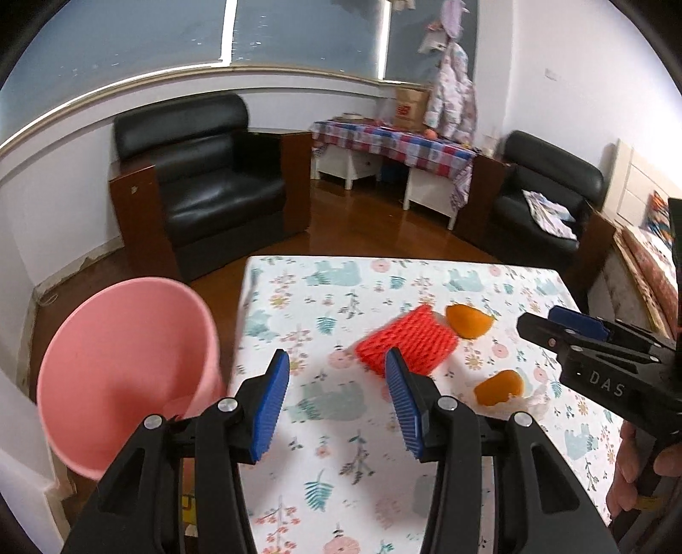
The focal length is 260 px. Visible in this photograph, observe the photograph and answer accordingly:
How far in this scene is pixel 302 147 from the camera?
1.06 m

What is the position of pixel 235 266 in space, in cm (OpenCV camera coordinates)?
(-47.7, -10.8, 114.0)

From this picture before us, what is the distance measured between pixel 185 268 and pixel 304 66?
5.543ft

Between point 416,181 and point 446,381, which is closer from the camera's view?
point 446,381

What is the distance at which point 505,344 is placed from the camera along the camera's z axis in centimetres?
26.0

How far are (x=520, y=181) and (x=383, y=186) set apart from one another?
3.845ft

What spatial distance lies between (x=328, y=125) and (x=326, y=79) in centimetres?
42.8

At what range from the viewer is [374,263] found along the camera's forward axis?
13.31 inches

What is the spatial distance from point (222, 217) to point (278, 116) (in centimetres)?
116.7

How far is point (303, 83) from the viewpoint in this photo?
1.50 meters

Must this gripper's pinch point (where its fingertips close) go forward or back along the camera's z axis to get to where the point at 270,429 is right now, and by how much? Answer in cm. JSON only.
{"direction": "back", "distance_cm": 4.9}

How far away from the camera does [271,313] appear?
10.63 inches

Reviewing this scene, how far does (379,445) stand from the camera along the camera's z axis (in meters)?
0.18

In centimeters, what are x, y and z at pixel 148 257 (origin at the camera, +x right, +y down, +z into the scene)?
(-72.2, -12.1, 79.5)

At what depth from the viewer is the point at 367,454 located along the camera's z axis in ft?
0.56

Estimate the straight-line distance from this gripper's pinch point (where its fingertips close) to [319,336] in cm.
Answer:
13.0

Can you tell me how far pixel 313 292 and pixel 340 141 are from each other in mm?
1854

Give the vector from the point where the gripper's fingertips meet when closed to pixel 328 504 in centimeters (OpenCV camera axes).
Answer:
(-0.7, 11.6, 0.8)

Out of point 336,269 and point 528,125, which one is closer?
point 336,269

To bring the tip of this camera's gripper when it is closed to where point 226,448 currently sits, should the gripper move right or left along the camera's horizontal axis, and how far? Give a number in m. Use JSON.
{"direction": "left", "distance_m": 0.030}

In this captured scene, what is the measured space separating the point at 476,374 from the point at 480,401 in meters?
0.03

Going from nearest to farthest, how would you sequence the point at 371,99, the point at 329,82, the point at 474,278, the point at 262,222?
the point at 474,278
the point at 262,222
the point at 329,82
the point at 371,99

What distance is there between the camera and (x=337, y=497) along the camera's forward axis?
5.64 inches

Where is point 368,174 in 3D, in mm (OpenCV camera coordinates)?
(244, -986, 2084)

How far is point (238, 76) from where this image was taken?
1.16 m

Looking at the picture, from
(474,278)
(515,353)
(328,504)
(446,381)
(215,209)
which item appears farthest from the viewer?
(215,209)

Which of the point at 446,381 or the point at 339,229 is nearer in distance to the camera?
the point at 446,381
